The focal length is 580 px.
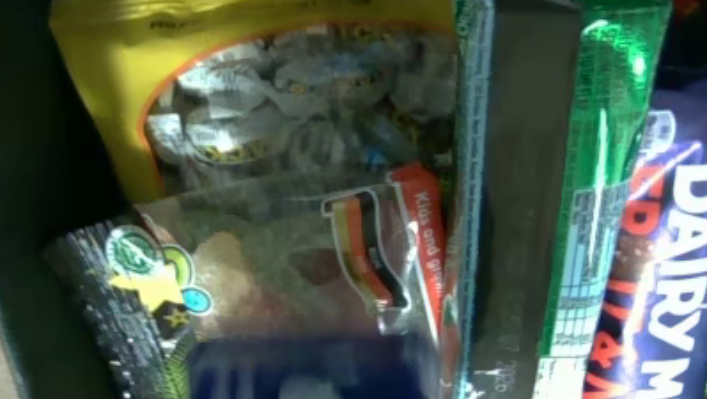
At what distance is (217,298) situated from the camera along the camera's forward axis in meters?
0.116

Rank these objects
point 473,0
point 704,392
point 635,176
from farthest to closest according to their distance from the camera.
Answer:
point 704,392 > point 635,176 > point 473,0

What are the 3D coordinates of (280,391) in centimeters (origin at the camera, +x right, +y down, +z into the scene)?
(-1.3, 3.4, 9.9)

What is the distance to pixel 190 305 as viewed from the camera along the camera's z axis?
0.118 meters

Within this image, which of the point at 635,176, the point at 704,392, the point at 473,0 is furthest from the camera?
the point at 704,392

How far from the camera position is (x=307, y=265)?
0.112 metres

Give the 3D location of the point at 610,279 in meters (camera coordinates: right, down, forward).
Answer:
(0.050, 0.016, 0.115)

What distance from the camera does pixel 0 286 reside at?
96mm

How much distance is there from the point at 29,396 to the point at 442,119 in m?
0.104

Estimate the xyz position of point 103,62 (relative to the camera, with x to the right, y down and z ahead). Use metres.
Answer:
(-0.057, -0.031, 0.129)

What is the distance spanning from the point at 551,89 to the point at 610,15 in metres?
0.013

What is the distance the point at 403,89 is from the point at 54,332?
0.092 m

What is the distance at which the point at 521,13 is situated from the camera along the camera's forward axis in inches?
3.25

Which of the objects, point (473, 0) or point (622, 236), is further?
point (622, 236)

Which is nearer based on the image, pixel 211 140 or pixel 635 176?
pixel 635 176

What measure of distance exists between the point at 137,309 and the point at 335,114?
0.062m

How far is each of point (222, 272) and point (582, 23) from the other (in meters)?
0.077

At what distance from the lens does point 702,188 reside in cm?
10.8

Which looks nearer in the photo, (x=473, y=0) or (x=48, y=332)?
(x=473, y=0)

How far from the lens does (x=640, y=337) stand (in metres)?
0.119

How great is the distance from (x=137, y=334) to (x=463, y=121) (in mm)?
84

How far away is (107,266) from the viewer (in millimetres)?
114

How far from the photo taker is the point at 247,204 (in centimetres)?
11.4
